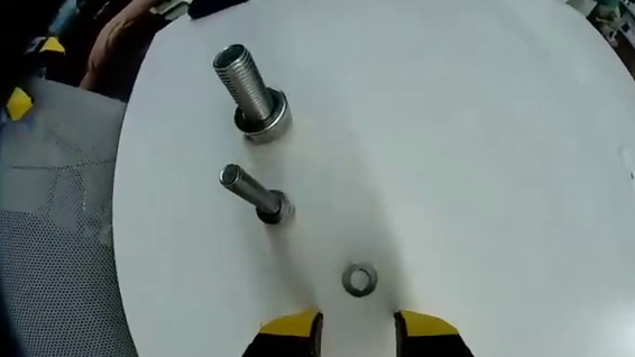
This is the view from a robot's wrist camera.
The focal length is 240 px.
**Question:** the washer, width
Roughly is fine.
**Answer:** 2 cm

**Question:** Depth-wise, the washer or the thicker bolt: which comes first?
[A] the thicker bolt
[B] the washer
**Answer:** A

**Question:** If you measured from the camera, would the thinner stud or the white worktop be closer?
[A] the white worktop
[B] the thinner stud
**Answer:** B

